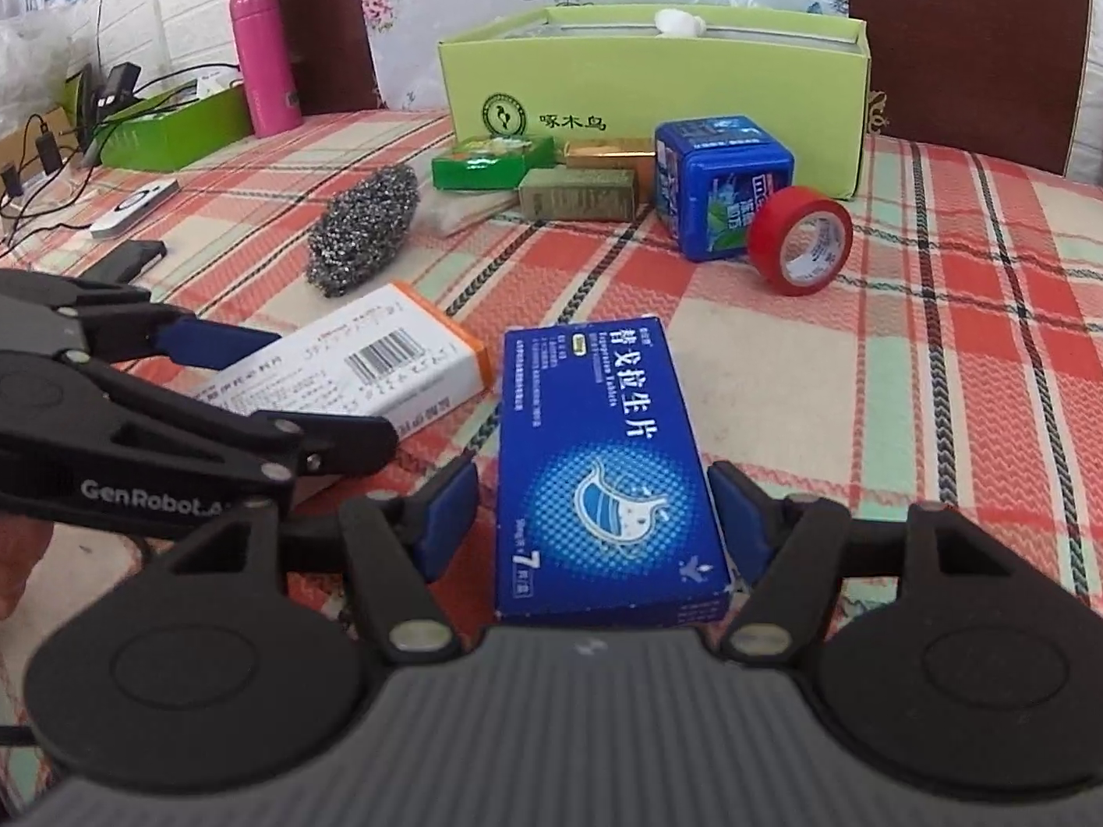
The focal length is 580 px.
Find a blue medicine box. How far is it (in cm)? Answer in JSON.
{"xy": [607, 522], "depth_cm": 12.4}
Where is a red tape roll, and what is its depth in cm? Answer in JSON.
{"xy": [802, 230], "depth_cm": 22.9}
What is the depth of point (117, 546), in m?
0.144
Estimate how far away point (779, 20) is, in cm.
38.5
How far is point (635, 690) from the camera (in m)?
0.049
